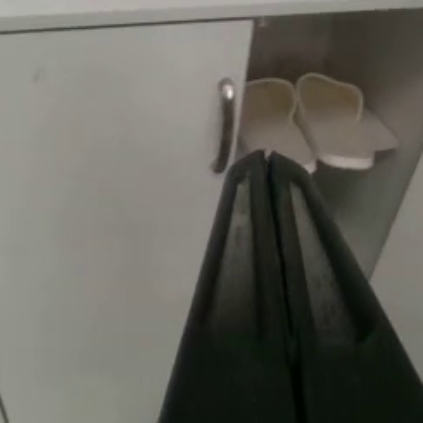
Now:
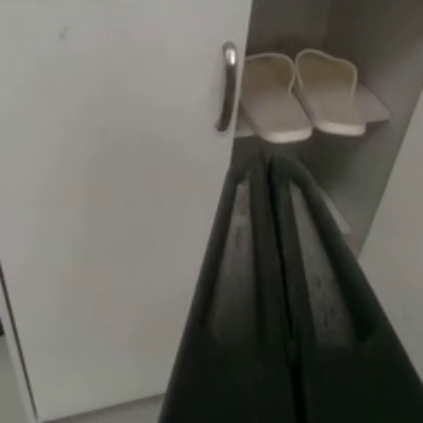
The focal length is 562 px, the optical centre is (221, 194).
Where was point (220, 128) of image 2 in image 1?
[216, 169]
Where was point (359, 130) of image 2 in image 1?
[367, 163]
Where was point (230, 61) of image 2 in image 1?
[227, 96]
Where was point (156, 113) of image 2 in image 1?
[145, 155]
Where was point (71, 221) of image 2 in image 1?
[53, 271]
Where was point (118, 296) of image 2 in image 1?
[107, 343]
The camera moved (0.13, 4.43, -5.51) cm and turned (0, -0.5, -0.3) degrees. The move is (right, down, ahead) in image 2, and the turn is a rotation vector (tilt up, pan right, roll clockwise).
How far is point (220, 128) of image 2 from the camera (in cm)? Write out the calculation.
Match in image 1: (216, 169)
Lens distortion: small
With the camera's turn undone = (216, 169) rotated by (0, 0.5, 0.3) degrees = (221, 169)
Parallax in y = 169 - 128 = 41 px
Pixels from centre = 169 - 194 = -25 px
Depth = (focal length * move down - pixels from centre * move ahead) / parallax = (562 * 4.43 - (-25) * (-5.51)) / 41 = (2489.66 - 137.75) / 41 = 2351.91 / 41 = 57.4 cm
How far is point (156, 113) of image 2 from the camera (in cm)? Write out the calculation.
Match in image 1: (145, 155)
Lens distortion: small
With the camera's turn undone = (145, 155) rotated by (0, 0.5, 0.3) degrees = (150, 155)
Parallax in y = 155 - 113 = 42 px
Pixels from centre = 155 - 194 = -39 px
Depth = (focal length * move down - pixels from centre * move ahead) / parallax = (562 * 4.43 - (-39) * (-5.51)) / 42 = (2489.66 - 214.89) / 42 = 2274.77 / 42 = 54.2 cm
